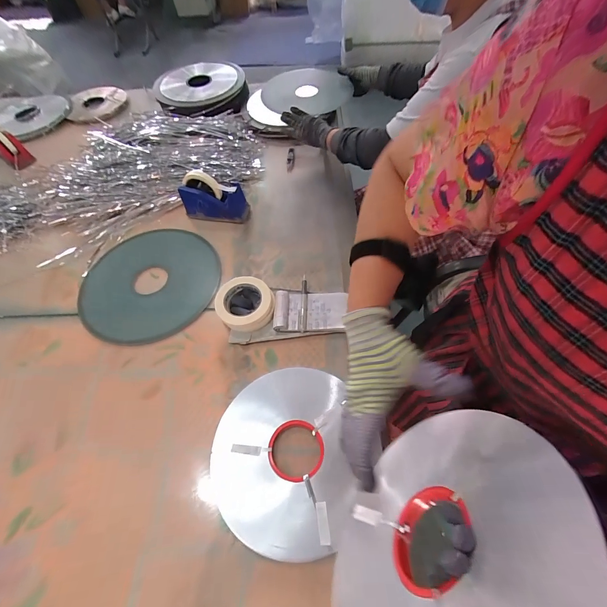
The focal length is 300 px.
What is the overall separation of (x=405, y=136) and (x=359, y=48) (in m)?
2.59

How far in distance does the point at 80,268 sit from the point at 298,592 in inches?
30.42

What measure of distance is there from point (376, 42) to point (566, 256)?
9.064 feet

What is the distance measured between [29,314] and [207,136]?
64.6cm

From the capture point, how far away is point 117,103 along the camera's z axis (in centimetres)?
109.1

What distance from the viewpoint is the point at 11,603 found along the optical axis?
0.42 m

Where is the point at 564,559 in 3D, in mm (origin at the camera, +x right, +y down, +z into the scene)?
(213, 209, 243)

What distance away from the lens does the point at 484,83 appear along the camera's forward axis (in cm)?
20.6

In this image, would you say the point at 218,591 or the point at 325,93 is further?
the point at 325,93

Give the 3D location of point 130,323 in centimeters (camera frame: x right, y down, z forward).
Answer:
(-38.8, 4.4, 66.6)

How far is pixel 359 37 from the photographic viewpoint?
7.107 ft

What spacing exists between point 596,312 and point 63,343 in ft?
2.66

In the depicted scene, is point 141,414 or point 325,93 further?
point 325,93

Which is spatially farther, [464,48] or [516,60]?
[464,48]

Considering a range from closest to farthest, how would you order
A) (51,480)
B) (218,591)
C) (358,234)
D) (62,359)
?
(358,234)
(218,591)
(51,480)
(62,359)

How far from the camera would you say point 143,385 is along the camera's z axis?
0.58 metres

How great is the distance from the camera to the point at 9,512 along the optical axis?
1.602 feet

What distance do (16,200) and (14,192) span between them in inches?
2.08

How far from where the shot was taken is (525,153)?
0.615 ft

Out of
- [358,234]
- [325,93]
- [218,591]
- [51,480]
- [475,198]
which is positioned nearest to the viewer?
[475,198]

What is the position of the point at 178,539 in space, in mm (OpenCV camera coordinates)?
(-187, 352, 443)

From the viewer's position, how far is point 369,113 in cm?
108.4

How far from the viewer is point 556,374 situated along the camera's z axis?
0.21m
